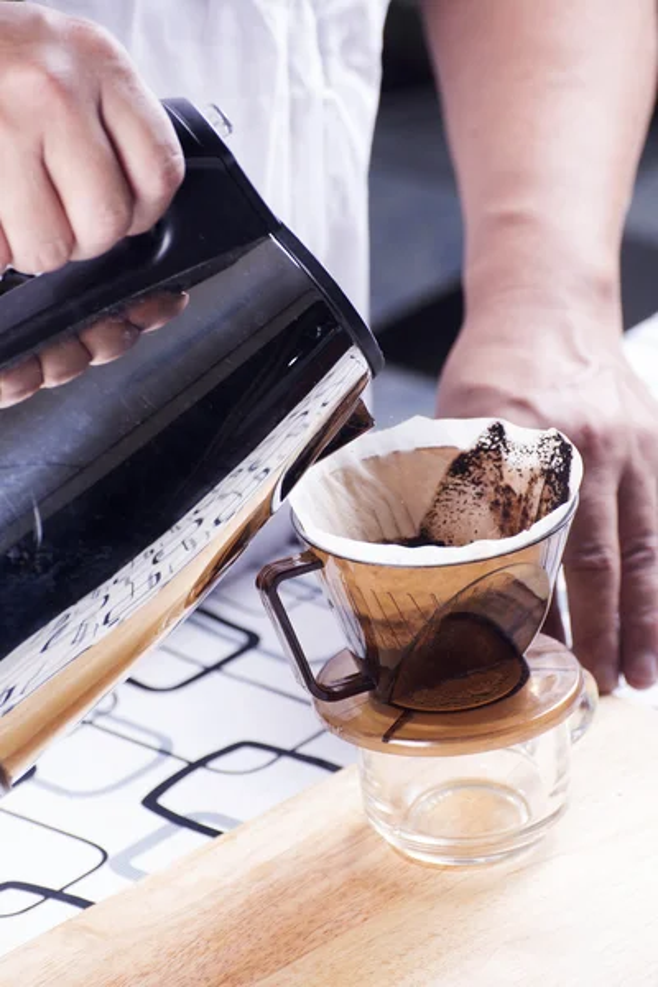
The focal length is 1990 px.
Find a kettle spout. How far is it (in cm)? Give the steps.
Location: (328, 444)
Edge pixels: (273, 500), (366, 407)
Apparent size = √((366 − 273)² + (500 − 407)²) = 132 px
Physical size ≈ 4.9 cm
Depth = focal length × physical size ÷ apparent size = 1990 × 4.9 ÷ 132 = 73.9 cm
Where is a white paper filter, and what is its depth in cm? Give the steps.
Location: (438, 491)
Edge pixels: (293, 510), (579, 474)
Apparent size = √((579 − 293)² + (510 − 474)²) = 288 px
Physical size ≈ 11.5 cm
Depth = focal length × physical size ÷ apparent size = 1990 × 11.5 ÷ 288 = 79.5 cm
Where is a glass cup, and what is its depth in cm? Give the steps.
Location: (474, 793)
Edge pixels: (372, 824), (569, 762)
Apparent size = √((569 − 372)² + (824 − 762)²) = 207 px
Physical size ≈ 8.1 cm
Depth = focal length × physical size ÷ apparent size = 1990 × 8.1 ÷ 207 = 77.9 cm
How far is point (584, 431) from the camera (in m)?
0.962
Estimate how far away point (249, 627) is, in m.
0.954
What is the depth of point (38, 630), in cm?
65.4
